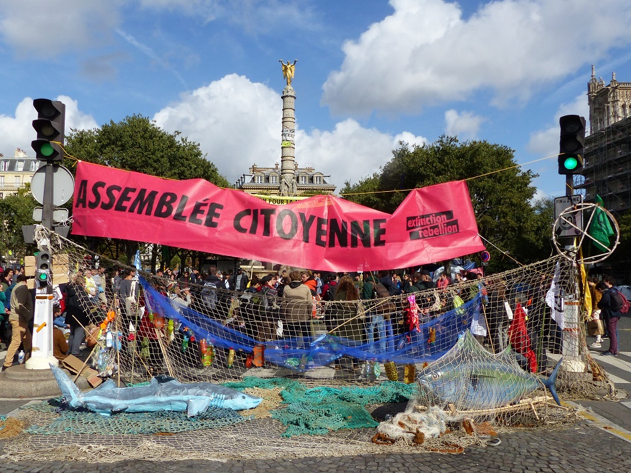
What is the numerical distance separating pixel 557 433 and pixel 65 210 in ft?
23.3

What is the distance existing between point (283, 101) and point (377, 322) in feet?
139

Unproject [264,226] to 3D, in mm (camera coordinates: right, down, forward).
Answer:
(-737, -152, 7410)

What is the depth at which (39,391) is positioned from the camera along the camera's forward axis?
692 cm

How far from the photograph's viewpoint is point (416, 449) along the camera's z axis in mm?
5059

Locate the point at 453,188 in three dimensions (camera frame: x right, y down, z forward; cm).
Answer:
(203, -71, 755)

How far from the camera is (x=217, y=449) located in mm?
4945

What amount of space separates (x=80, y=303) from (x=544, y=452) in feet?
26.9

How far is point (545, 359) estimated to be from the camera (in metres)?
8.30

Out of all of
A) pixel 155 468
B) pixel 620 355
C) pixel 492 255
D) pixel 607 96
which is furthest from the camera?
pixel 607 96

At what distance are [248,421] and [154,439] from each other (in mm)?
1110

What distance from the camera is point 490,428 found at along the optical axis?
5.49 m

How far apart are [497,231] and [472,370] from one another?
30.6 metres

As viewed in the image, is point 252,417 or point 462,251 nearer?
point 252,417

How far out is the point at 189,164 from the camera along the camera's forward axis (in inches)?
1245

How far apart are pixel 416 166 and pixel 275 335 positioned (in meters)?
28.4

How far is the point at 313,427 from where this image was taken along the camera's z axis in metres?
5.58

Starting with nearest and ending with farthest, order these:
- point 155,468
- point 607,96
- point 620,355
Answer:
point 155,468
point 620,355
point 607,96

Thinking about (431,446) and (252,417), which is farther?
(252,417)

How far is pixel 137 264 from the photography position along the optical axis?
12.1 meters

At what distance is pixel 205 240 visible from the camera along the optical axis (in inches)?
284

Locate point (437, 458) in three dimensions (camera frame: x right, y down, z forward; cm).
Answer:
(116, 210, 485)

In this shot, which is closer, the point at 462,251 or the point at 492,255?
the point at 462,251
